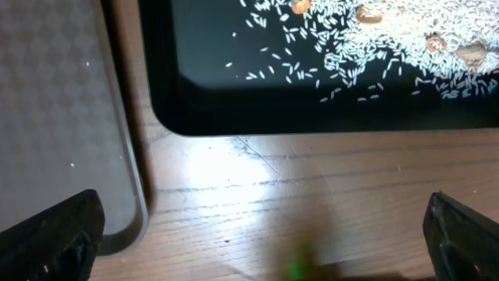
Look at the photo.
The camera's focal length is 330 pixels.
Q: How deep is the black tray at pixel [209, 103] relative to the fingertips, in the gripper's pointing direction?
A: 0.162m
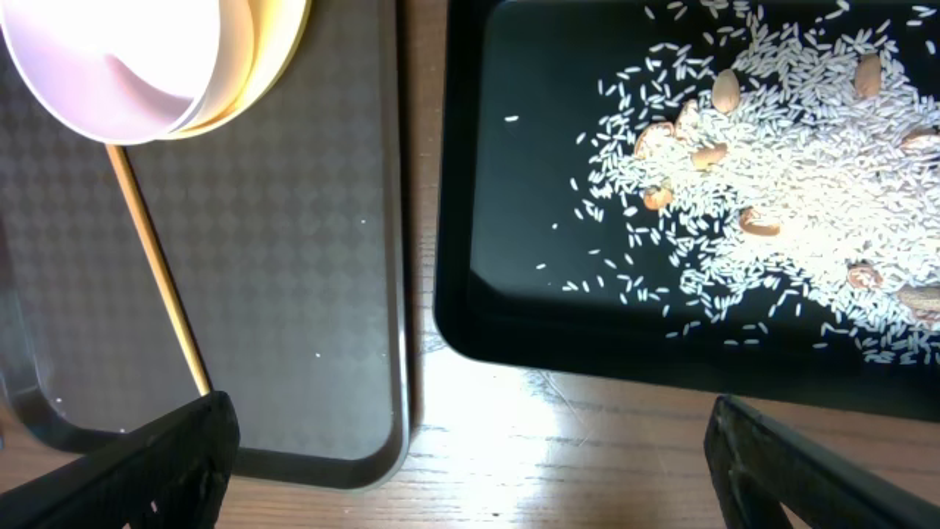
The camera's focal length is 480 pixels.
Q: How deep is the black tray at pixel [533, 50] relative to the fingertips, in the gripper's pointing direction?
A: 0.186m
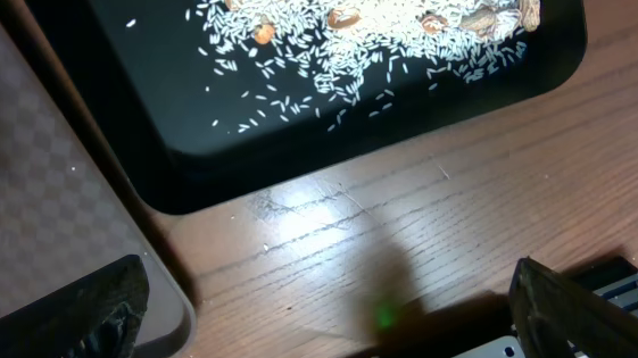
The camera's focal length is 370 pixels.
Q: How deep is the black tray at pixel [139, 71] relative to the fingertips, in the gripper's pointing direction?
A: 0.165m
